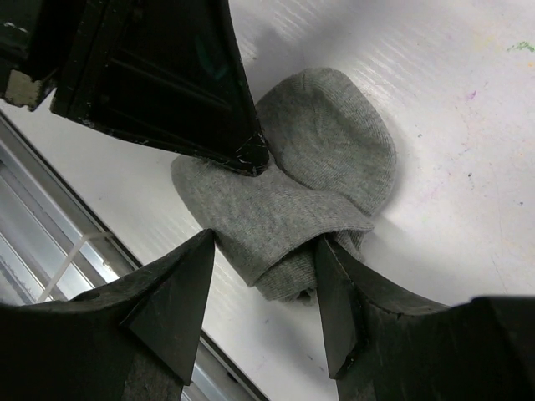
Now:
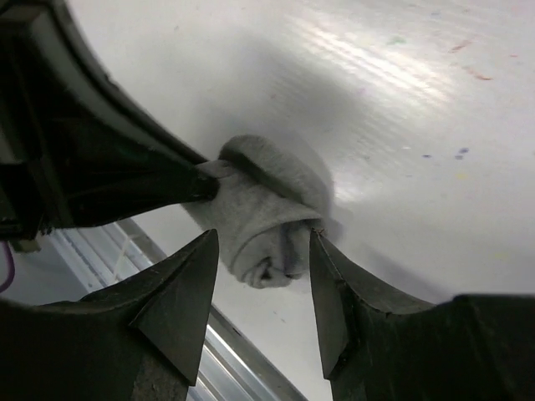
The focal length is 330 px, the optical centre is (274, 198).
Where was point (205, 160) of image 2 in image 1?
moved
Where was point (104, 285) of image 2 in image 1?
[27, 302]
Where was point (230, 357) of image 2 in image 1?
out of view
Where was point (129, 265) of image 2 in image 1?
[79, 276]
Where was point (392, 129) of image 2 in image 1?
[506, 146]
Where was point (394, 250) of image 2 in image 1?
[492, 289]
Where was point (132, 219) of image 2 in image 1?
[95, 212]
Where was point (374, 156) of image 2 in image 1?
[479, 174]
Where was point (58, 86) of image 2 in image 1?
out of view
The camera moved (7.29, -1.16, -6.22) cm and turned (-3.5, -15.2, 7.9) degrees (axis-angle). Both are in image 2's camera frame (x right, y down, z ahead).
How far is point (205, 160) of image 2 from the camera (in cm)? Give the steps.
Match in image 1: it moved, so can't triangulate
Estimated depth ≈ 20.0 cm
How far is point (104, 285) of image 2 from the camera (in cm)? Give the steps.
Match in image 1: (27, 302)
Lens distortion: small
With the camera's turn undone = (27, 302) rotated by (3.5, 15.2, -7.9) degrees = (158, 290)
Shift in x = 158 − 104 = 54 px
Pixels from centre = 158 − 274 = -116 px
Depth = (focal length × move right − pixels from centre × move ahead) ÷ shift = (330 × 7.29 − (-116) × (-6.22)) ÷ 54 = (2405.7 − 721.52) ÷ 54 = 1684.18 ÷ 54 = 31.2 cm
